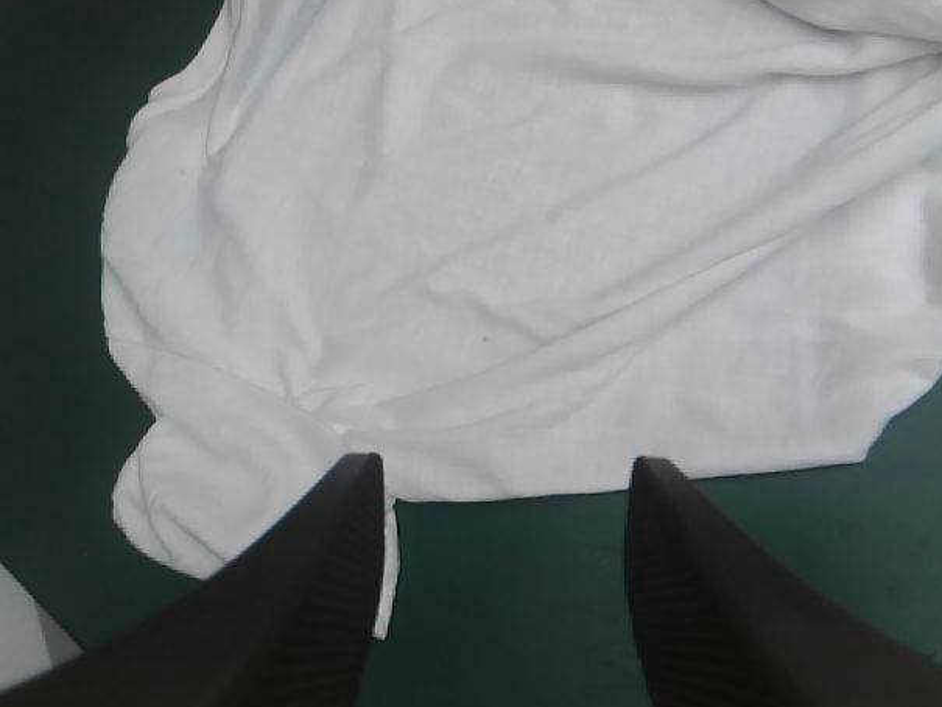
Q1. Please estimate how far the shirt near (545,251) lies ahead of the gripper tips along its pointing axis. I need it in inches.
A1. Approx. 9.0 inches

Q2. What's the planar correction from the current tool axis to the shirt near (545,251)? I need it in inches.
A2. Right: 0.8 inches, down: 1.0 inches

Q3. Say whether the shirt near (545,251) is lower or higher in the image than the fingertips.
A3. Higher

